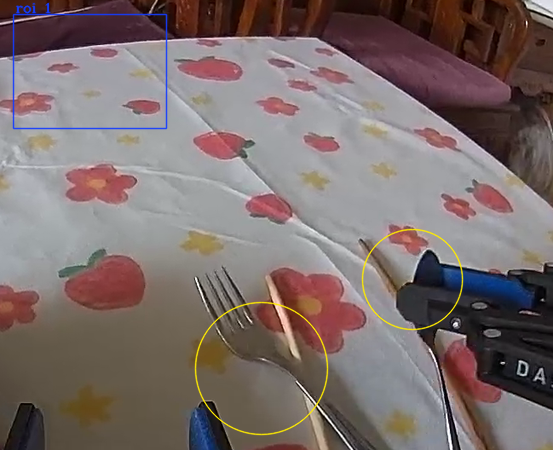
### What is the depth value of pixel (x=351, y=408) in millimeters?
~267 mm

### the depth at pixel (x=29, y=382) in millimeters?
~232 mm

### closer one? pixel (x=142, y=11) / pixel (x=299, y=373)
pixel (x=299, y=373)

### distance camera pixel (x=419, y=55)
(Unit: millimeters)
~1189 mm

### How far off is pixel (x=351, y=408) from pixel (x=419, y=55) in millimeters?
~1095 mm

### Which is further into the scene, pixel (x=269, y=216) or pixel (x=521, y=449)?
pixel (x=269, y=216)

